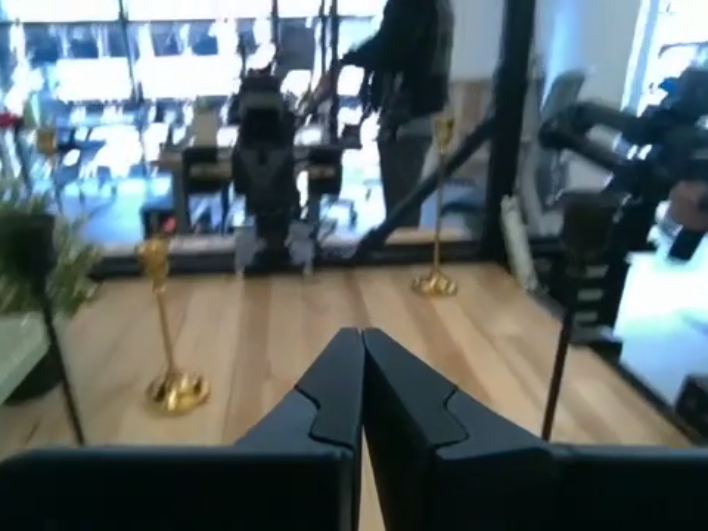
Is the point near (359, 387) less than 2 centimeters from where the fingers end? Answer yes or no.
No
